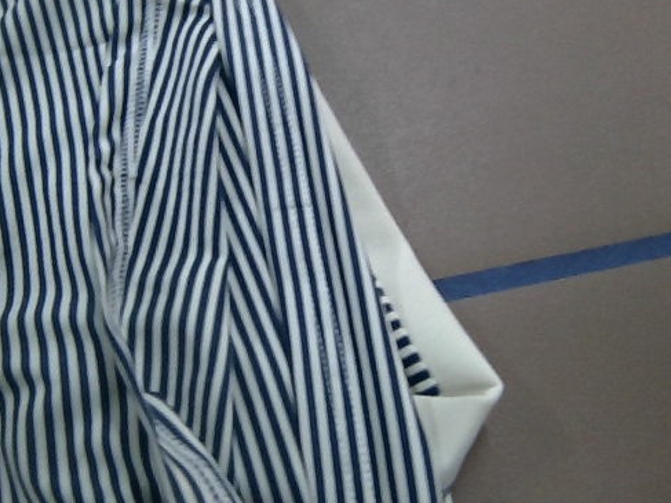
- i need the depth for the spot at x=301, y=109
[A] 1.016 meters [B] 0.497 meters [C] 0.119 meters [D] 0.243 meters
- D
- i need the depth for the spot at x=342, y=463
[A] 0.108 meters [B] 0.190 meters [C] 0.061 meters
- B
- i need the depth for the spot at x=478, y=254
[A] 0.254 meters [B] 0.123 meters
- A
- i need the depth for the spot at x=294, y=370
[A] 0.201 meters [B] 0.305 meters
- A
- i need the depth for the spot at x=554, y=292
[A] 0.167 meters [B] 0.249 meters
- B
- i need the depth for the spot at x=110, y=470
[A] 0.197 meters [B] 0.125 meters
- A
